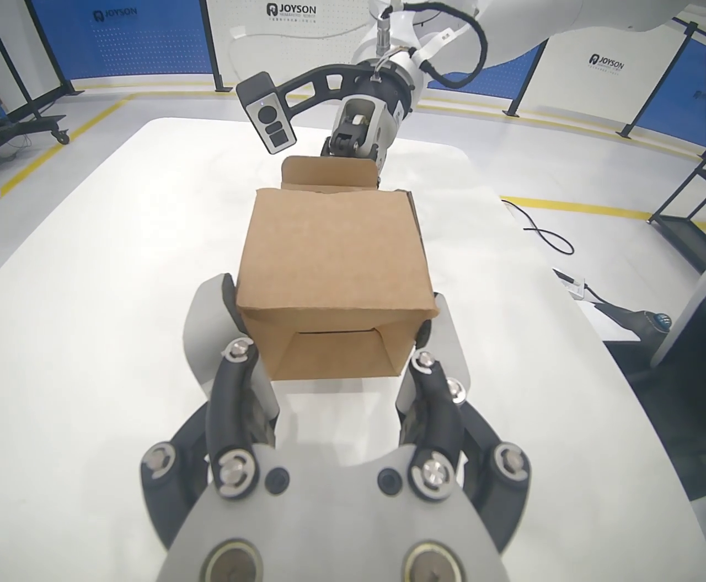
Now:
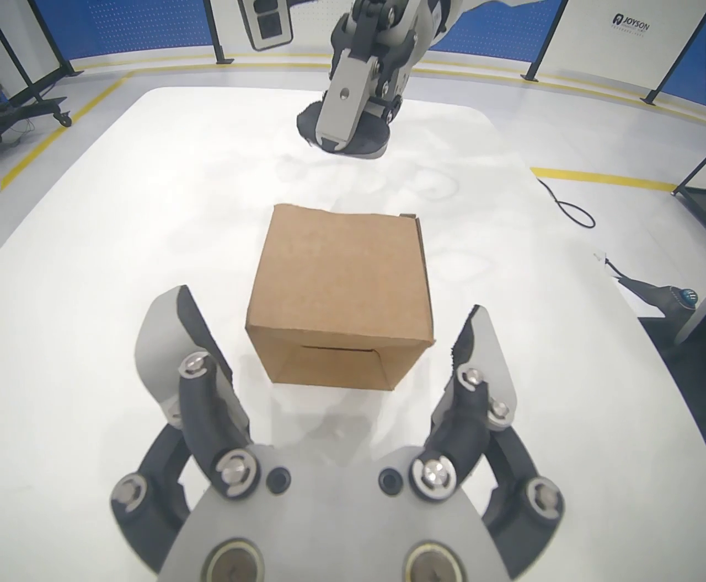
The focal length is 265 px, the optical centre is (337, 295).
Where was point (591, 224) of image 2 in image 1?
[570, 250]
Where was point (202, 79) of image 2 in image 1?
[201, 106]
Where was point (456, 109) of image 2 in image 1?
[439, 147]
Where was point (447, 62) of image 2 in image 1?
[433, 98]
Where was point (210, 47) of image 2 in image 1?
[210, 76]
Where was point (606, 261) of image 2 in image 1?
[586, 286]
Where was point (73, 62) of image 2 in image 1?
[74, 81]
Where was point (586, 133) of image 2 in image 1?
[564, 165]
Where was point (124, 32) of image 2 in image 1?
[127, 56]
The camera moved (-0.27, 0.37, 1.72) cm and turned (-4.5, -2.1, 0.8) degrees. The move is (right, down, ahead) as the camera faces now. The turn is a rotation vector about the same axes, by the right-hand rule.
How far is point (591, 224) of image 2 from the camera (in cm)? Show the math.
In image 1: (570, 250)
Lens distortion: too large to triangulate
Depth: about 120.1 cm
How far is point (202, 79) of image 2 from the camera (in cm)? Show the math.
In image 1: (201, 106)
Lens distortion: too large to triangulate
Depth: about 207.5 cm
